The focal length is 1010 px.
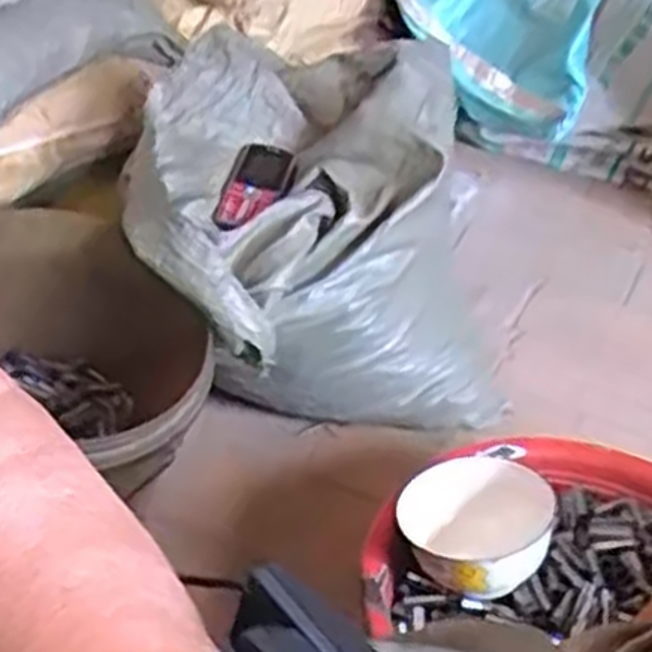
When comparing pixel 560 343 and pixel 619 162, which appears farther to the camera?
pixel 619 162

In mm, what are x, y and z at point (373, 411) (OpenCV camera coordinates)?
(51, 93, 1096)

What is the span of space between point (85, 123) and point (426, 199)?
0.400 m

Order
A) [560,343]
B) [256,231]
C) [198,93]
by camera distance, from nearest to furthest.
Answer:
[256,231], [198,93], [560,343]

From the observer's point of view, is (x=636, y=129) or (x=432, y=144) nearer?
(x=432, y=144)

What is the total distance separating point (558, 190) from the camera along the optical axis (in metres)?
1.513

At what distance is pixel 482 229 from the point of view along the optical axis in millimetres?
1341

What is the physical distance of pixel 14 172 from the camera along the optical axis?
1.019 m

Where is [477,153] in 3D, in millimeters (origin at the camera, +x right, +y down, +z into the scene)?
(235, -267, 1586)

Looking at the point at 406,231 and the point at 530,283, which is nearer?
the point at 406,231

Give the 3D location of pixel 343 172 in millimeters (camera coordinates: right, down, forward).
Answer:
(16, -144, 961)

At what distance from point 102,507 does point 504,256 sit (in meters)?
1.032

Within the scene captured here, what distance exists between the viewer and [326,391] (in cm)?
100.9

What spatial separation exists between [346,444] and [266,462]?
3.68 inches

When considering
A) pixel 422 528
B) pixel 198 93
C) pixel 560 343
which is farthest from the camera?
pixel 560 343

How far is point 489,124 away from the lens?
1493mm

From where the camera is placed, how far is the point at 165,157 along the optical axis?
96.5cm

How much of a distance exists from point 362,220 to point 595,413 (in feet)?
1.412

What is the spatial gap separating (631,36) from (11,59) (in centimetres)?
86.2

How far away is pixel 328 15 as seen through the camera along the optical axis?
56.82 inches

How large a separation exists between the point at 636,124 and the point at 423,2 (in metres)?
0.372

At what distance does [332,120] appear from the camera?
40.43 inches

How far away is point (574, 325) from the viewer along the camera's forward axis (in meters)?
1.289
